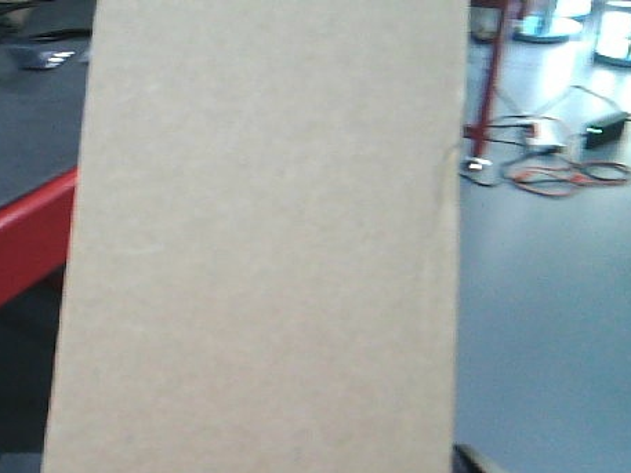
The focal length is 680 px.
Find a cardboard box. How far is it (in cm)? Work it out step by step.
Position in the image: (260, 275)
Opposite edges: (62, 324), (455, 338)
Size in pixels = √((455 − 62)² + (338 − 324)²) = 393 px
True size ≈ 4.9 cm
Distance from the camera = focal length × true size / size in pixels = 680 × 4.9 / 393 = 8.5 cm
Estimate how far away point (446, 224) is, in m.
0.085
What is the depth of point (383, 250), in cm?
8.5
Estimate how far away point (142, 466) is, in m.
0.082
